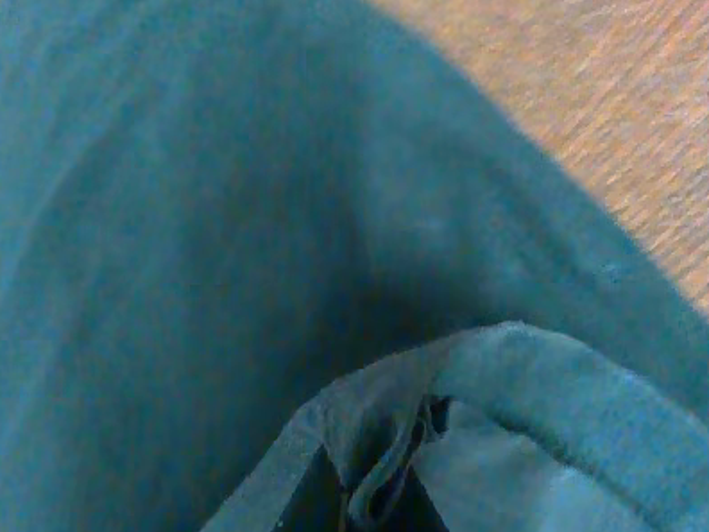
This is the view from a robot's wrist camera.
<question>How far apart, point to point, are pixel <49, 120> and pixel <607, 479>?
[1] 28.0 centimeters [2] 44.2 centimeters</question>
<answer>1</answer>
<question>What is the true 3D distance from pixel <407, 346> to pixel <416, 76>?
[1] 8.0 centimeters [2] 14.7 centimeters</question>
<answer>1</answer>
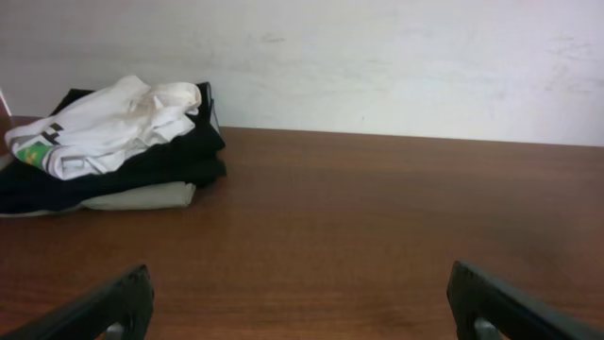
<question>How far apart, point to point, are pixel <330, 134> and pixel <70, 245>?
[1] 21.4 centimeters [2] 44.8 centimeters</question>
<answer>2</answer>
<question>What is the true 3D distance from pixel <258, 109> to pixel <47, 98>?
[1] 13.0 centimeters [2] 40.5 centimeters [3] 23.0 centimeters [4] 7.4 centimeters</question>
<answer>2</answer>
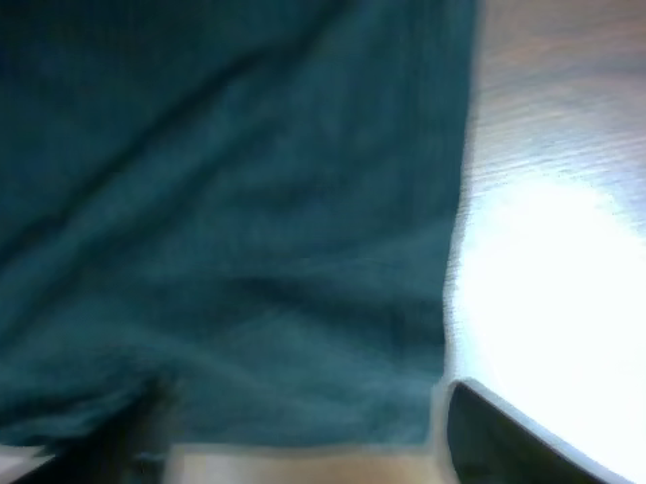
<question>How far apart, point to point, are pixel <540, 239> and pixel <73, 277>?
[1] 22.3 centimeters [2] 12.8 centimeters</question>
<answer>1</answer>
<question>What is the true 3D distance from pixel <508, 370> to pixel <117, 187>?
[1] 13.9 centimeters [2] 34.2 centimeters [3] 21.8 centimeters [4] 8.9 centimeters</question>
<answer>3</answer>
